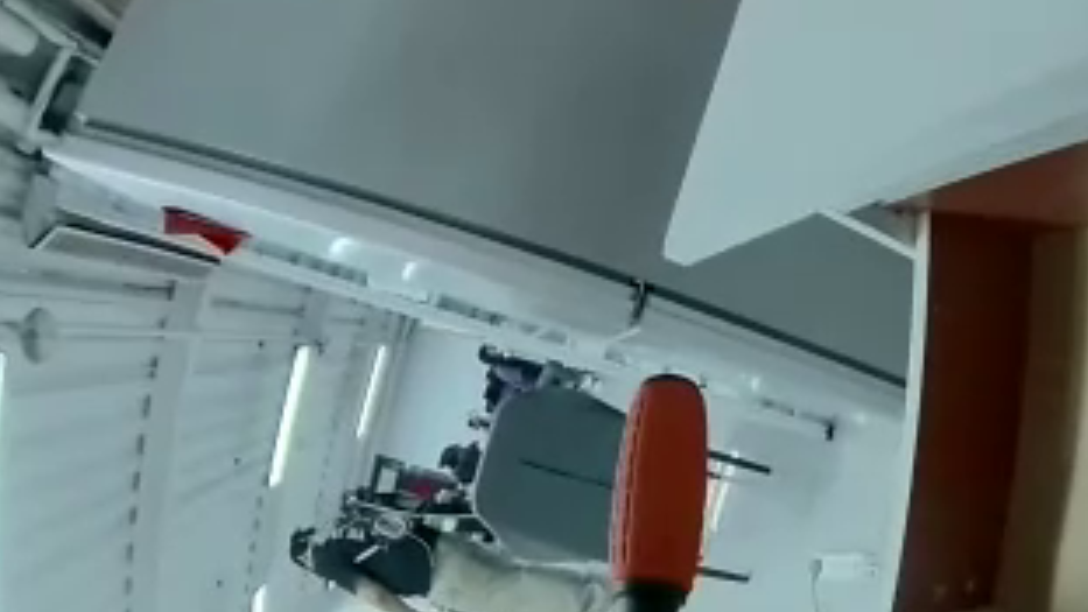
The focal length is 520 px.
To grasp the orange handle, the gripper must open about 2.2 cm.
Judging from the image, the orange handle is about 4.9 cm long.
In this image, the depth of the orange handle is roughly 12.3 cm.
